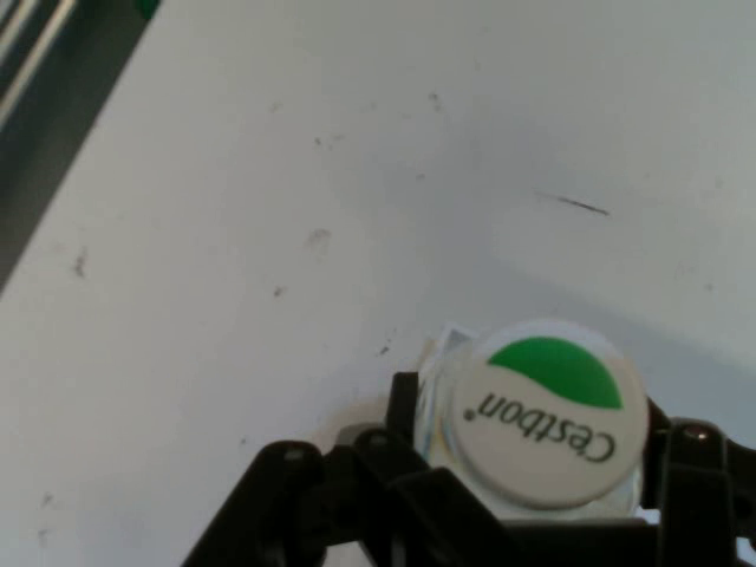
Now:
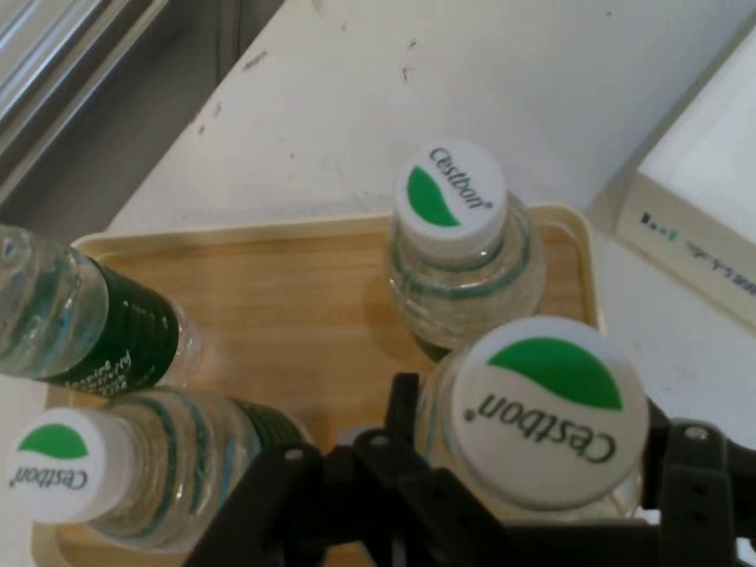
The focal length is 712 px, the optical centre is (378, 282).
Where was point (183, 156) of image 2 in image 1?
out of view
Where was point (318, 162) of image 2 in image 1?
out of view
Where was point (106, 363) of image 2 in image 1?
out of view
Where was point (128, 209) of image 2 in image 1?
out of view
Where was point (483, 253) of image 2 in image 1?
out of view
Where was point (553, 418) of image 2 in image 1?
moved
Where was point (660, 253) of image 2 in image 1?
out of view
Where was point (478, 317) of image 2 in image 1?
out of view
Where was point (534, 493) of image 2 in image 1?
moved
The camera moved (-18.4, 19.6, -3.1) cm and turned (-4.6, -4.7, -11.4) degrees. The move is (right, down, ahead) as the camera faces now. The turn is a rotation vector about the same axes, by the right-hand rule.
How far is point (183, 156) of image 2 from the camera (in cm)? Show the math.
In image 1: out of view, so can't triangulate
Depth ~ 44.7 cm
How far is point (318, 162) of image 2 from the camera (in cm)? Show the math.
In image 1: out of view, so can't triangulate
Depth ~ 42.7 cm
